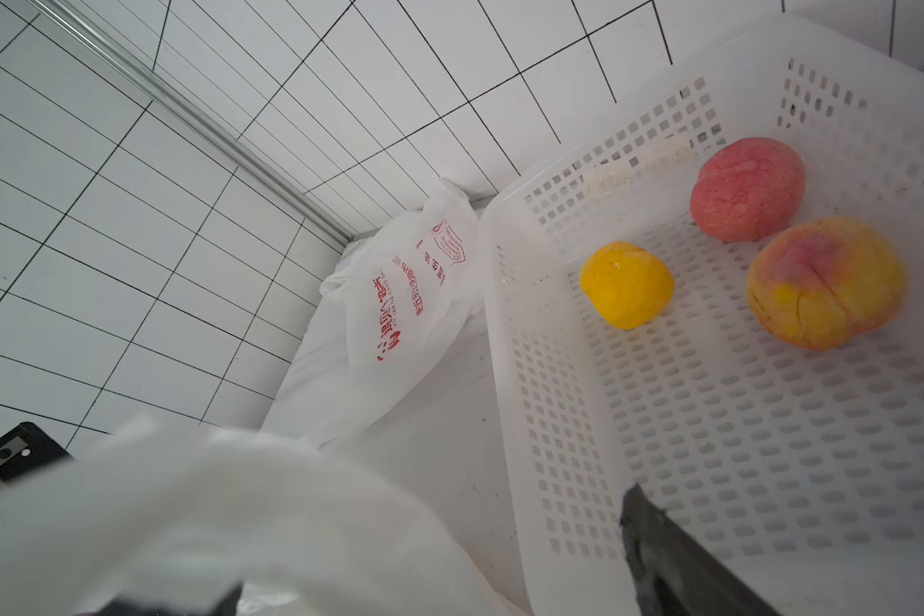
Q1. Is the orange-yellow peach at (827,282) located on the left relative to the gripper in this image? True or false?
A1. False.

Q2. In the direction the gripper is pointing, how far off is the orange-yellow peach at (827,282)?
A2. 13 centimetres.

